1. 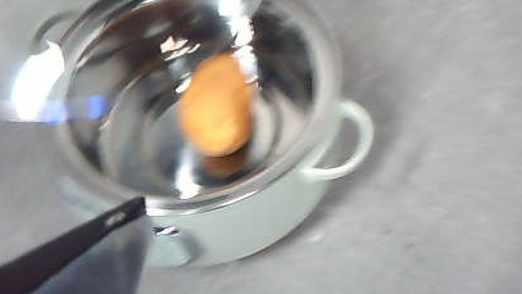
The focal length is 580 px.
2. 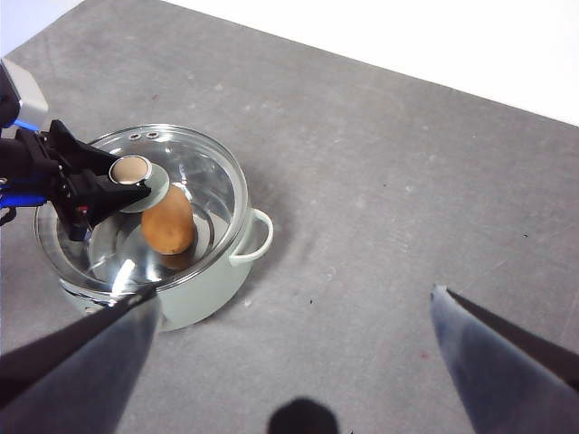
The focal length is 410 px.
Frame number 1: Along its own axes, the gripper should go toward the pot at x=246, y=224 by 7.6 cm left and 18.1 cm down.
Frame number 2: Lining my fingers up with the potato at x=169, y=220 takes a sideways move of 15.4 cm left.
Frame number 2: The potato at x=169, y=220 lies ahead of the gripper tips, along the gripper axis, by 34.7 cm.
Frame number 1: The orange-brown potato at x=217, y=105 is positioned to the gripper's left.
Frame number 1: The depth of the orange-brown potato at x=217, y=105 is 48.6 cm.
